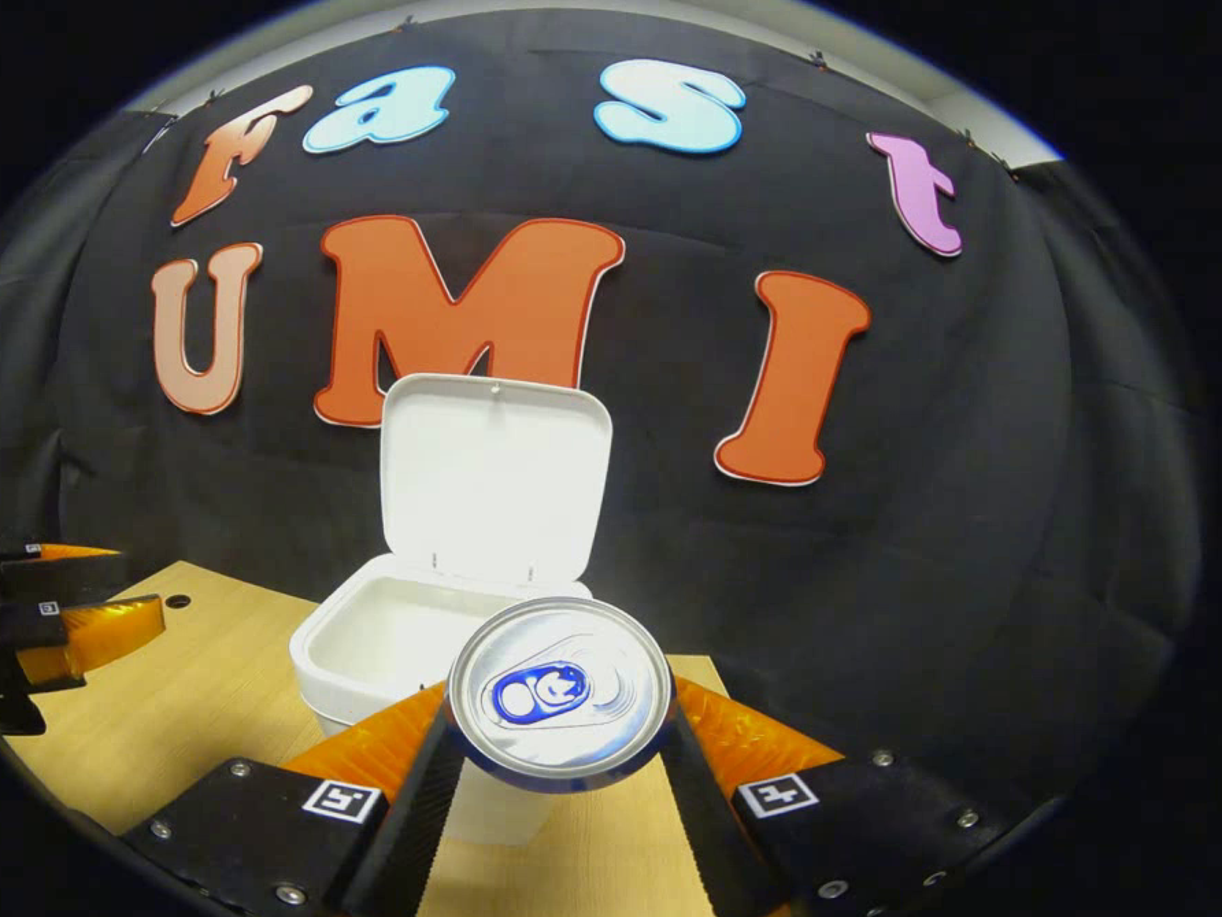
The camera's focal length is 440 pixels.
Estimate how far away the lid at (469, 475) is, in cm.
36.7
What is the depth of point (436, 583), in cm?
35.5
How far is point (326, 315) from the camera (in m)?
0.412
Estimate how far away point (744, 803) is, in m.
0.060
